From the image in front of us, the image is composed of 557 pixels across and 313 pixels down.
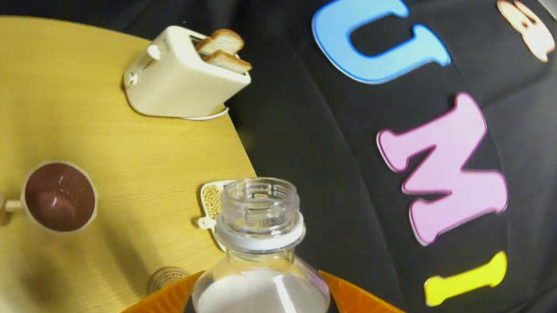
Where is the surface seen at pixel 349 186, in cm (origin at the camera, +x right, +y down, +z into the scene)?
(17.8, 8.2, 60.6)

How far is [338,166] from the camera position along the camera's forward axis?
2.010 feet

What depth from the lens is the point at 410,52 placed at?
52.1 cm

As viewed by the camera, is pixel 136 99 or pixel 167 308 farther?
pixel 136 99

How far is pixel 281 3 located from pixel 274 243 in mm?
780

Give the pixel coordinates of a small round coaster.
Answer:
(166, 279)

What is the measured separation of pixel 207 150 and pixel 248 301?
1.622 feet

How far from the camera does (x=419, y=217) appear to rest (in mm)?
548

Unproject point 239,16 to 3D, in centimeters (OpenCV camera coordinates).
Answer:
(-11.9, -52.8, 70.1)

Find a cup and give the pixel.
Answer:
(59, 196)

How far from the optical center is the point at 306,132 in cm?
63.4

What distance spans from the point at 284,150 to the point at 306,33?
375mm

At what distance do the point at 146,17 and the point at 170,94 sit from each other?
75.8 cm

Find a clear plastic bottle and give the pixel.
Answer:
(261, 294)

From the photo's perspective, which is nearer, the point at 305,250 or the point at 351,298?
the point at 351,298

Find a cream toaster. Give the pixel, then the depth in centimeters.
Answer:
[184,78], 37.3 centimeters

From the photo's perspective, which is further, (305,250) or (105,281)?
(305,250)

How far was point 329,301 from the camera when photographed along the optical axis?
0.096m

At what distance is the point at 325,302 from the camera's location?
93mm

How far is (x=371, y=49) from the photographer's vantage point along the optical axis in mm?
554

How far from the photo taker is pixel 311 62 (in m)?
0.612
